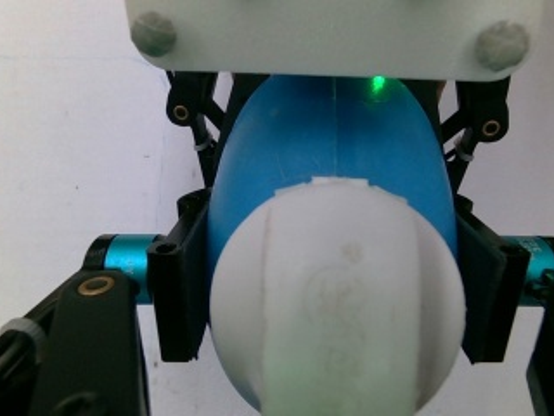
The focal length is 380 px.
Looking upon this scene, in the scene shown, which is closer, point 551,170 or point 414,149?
point 414,149

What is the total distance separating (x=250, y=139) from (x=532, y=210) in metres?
0.250

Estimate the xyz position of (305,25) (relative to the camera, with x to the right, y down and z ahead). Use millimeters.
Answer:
(4, -28, 57)

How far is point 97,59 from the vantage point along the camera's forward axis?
29.3 cm

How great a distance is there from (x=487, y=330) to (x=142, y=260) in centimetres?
7.7

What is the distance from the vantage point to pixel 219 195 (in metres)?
0.088

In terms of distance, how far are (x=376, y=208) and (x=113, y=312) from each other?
0.048 m

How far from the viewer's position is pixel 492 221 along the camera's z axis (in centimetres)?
25.7

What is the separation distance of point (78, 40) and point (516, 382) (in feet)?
1.339

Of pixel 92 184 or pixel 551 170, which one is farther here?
pixel 92 184

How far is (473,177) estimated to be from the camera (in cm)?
25.9

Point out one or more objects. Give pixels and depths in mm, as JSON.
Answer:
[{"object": "white cap", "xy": [336, 304], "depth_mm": 54}]

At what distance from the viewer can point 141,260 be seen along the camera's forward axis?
0.084 m

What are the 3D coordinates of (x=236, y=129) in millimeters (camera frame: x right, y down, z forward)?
(-10, -19, 91)

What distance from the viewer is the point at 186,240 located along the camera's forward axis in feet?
0.269

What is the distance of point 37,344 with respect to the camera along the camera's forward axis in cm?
6.6

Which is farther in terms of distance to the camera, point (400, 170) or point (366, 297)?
point (400, 170)

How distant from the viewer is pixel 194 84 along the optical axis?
0.402 feet
